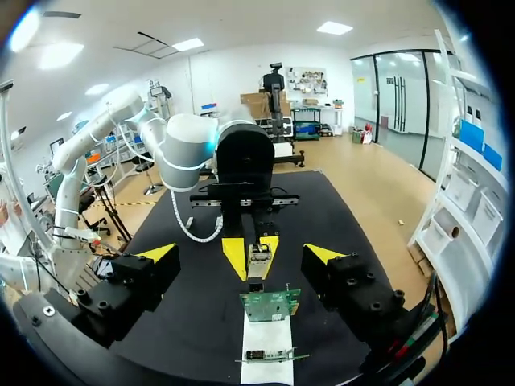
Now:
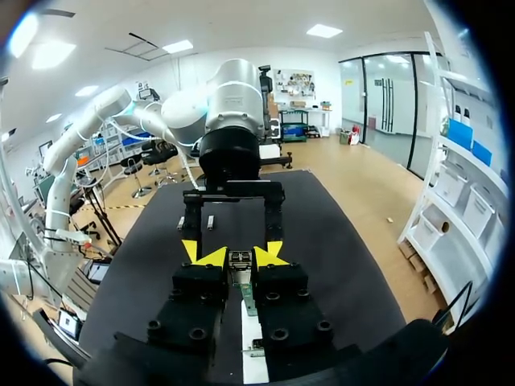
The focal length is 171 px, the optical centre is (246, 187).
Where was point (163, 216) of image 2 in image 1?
[171, 215]
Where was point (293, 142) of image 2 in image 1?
[305, 140]
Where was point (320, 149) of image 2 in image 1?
[333, 147]
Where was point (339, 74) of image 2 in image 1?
[351, 71]
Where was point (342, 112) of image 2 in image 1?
[354, 111]
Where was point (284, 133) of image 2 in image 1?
[296, 131]
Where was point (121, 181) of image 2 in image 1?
[132, 178]
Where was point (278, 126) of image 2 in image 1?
[290, 124]
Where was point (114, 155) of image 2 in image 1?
[126, 152]
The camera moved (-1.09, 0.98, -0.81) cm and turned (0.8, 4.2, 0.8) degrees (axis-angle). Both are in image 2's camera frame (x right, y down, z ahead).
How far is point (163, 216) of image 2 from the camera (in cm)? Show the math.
In image 1: (171, 215)
Lens distortion: too large to triangulate
Depth ≈ 51.5 cm
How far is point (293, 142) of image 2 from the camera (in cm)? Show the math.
In image 1: (305, 140)
Lens distortion: small
Corrected for the turn = (305, 140) rotated by (-0.8, -4.2, -0.8) degrees = (290, 143)
Shift in x = 290 - 293 = -3 px, too small to triangulate
Depth ≈ 373.7 cm
